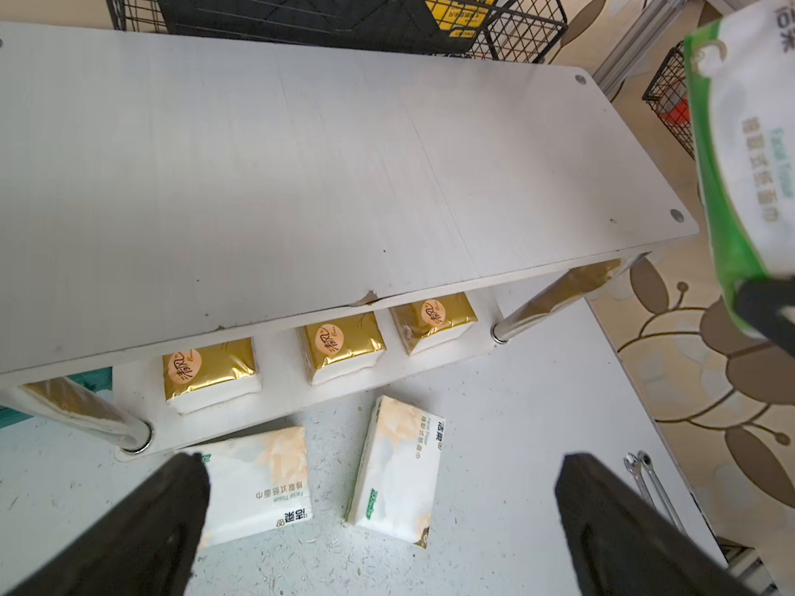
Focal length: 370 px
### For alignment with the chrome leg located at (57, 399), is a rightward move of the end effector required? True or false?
False

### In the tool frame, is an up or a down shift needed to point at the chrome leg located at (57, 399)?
Down

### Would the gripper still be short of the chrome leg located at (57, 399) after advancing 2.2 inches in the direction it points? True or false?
True

